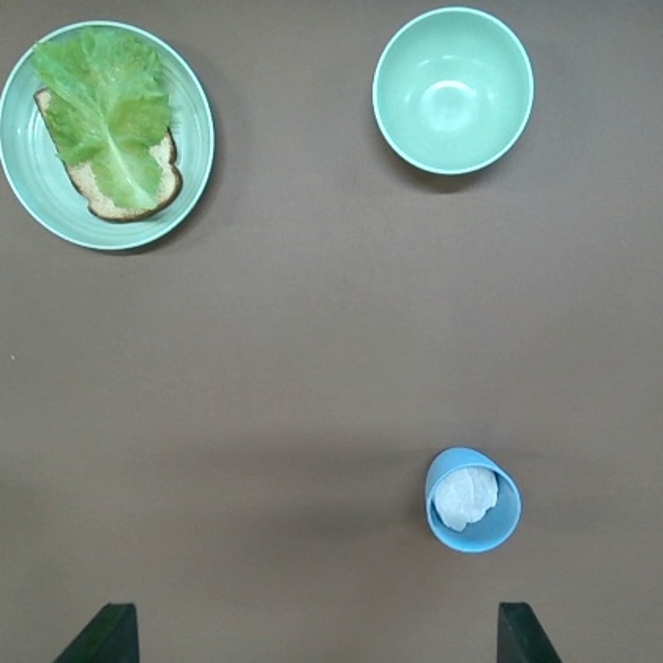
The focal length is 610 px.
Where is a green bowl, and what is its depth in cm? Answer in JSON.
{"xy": [453, 74], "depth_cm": 54.7}
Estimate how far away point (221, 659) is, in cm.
65.1
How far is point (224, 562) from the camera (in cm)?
63.5
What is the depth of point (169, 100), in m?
0.563
